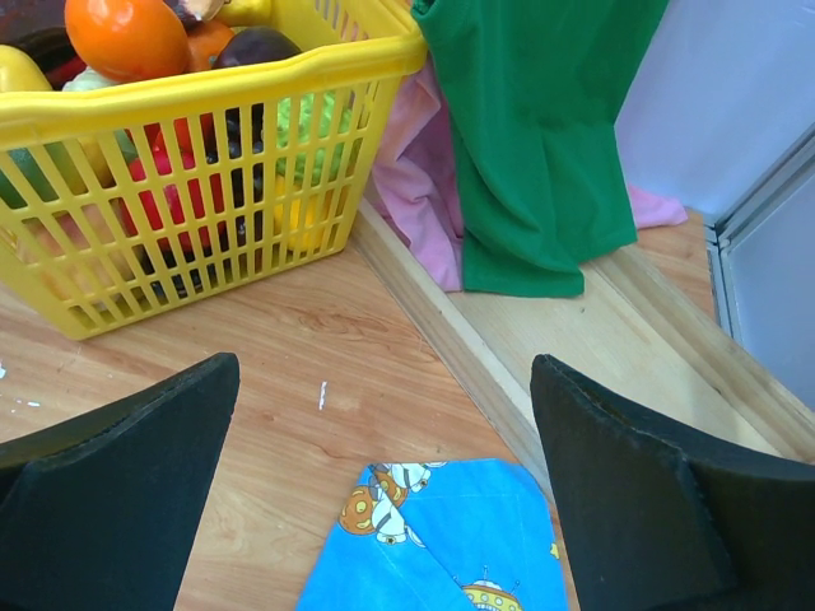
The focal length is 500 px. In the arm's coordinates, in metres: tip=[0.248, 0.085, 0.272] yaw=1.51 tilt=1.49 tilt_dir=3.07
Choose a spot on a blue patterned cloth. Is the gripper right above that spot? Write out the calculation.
Blue patterned cloth: pixel (428, 535)
Where the gripper would land: (330, 535)
Error right in the picture ≈ 0.074 m
Error up in the picture ≈ 0.003 m
Picture right, in the arm's axes = (cos(yaw), sin(yaw)) = (cos(1.51), sin(1.51)) = (0.061, 0.998)
Picture up, in the arm's axes = (-sin(yaw), cos(yaw)) = (-0.998, 0.061)
Move = error right × picture right + error up × picture up = 0.074 × (0.061, 0.998) + 0.003 × (-0.998, 0.061) = (0.002, 0.074) m
Target = tip + move = (0.248, 0.085) + (0.002, 0.074) = (0.250, 0.159) m
Distance to move = √(0.002² + 0.074²) = 0.074 m
Lined up (within 0.02 m)? 0.074 ≥ 0.02, so no
